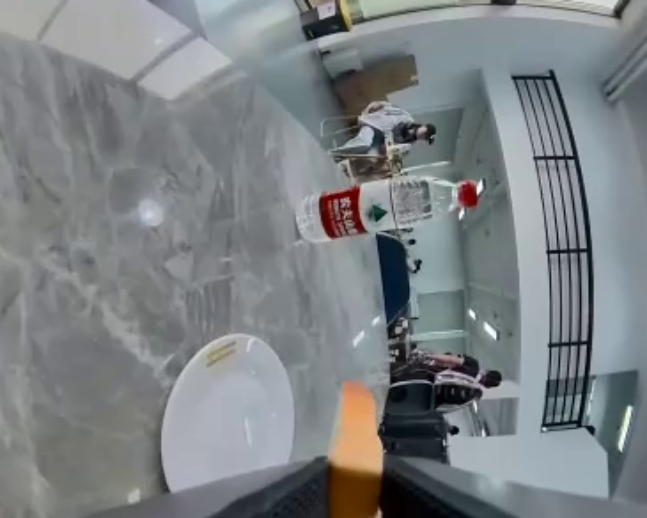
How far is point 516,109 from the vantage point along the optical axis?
3.391 m

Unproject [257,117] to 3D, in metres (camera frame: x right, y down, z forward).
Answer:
(-0.072, -0.155, 0.288)

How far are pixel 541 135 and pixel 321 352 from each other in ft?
15.628

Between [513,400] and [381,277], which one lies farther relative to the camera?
[513,400]

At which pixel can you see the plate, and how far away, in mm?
(222,414), 164 mm

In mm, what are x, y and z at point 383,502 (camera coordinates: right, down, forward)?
(21, 88, 70)

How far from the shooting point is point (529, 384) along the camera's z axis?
2.993m

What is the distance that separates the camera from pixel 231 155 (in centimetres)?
24.4

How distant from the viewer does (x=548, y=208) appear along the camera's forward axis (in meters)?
3.175

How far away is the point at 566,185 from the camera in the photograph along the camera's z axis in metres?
3.076

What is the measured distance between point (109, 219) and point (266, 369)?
17.5cm

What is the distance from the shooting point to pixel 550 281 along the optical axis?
309.3 centimetres

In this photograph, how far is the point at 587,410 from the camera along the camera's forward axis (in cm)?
258.1

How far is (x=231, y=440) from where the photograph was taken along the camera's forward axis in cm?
16.3

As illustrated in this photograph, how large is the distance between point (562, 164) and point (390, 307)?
4.197m

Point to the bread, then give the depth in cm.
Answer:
(351, 481), 7.5 cm

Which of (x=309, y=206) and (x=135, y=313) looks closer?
(x=135, y=313)

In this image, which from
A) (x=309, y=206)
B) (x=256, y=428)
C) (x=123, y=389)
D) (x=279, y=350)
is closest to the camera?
(x=123, y=389)

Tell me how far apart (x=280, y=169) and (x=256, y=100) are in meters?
0.082
